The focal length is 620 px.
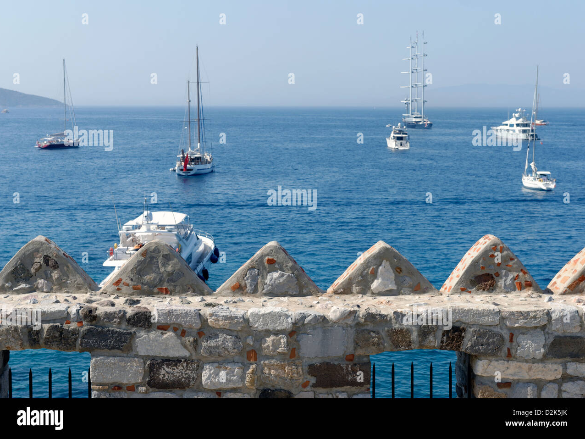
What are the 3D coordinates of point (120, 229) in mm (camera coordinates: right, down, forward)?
(-13749, 806, 49740)

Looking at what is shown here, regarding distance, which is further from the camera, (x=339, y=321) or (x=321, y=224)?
(x=321, y=224)

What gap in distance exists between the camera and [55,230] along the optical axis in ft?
166

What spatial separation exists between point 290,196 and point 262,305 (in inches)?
2447

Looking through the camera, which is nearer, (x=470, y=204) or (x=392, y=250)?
(x=392, y=250)

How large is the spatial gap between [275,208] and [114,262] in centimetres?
2531

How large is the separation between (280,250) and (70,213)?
56.2 m

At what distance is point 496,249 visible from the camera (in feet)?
15.3

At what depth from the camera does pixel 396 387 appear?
811 inches

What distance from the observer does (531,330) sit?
14.2 ft

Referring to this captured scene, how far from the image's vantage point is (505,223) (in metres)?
54.3

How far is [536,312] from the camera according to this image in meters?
4.30

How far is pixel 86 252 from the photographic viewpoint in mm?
43239

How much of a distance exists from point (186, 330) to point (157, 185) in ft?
234

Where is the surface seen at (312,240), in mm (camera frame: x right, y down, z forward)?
(1511, 1598, 47189)

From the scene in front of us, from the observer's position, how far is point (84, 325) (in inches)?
171

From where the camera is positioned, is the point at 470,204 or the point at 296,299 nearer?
the point at 296,299

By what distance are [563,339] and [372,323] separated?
1329 millimetres

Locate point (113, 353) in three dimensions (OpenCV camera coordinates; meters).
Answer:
(-1.26, 0.94, 4.37)

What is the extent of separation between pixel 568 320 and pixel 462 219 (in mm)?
52501

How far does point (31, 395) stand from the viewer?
4.50 m
